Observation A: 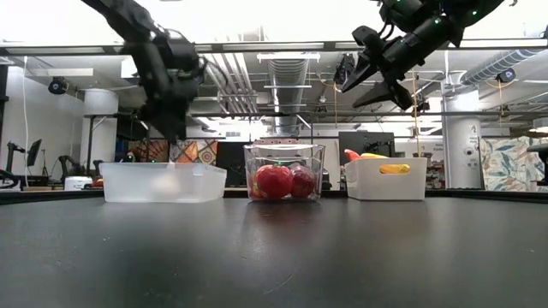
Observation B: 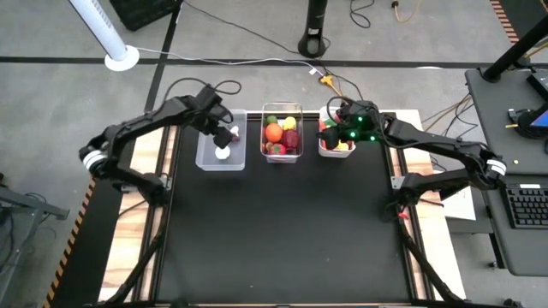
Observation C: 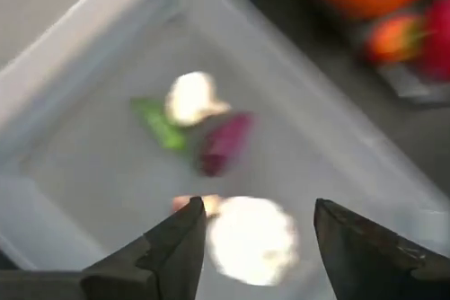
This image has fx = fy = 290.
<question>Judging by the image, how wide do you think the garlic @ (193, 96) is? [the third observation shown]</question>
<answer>4.2cm.</answer>
